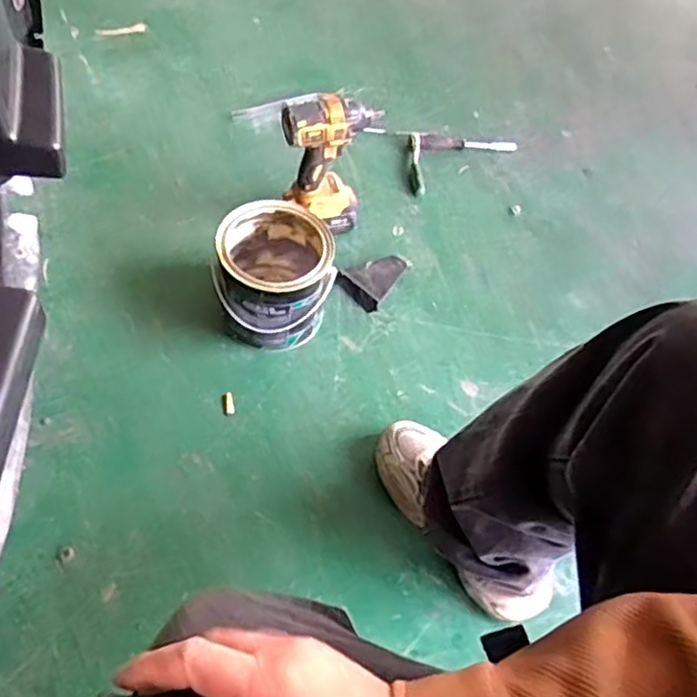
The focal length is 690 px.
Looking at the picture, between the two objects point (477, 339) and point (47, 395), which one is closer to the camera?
point (47, 395)

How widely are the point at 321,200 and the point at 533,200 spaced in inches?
16.50

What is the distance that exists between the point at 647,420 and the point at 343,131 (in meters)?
0.651

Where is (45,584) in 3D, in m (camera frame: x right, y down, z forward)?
(-0.359, 0.279, 0.810)

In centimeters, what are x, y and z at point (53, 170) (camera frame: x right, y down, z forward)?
(-25.6, -15.4, 58.3)

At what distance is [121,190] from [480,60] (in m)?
0.788

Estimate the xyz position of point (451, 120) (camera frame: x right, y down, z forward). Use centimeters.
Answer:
(19.9, -44.2, 132.9)

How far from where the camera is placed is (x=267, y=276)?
3.476 feet

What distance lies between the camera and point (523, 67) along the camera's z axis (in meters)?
1.411

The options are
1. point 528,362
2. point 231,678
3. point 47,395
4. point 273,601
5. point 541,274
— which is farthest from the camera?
point 541,274

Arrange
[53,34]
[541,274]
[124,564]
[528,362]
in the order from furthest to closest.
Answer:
[53,34] > [541,274] > [528,362] > [124,564]

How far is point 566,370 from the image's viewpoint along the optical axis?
0.596 meters

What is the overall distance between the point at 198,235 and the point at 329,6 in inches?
27.93

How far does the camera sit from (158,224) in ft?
3.672

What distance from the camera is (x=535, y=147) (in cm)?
133.0

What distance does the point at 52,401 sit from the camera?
930 millimetres

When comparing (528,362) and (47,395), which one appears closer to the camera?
(47,395)

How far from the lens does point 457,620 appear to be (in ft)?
2.764

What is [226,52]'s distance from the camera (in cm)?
138.0

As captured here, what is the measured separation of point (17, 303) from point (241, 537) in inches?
19.32

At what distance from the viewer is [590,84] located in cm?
141.4

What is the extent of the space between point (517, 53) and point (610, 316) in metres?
0.659

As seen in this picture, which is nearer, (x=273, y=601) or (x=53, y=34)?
(x=273, y=601)
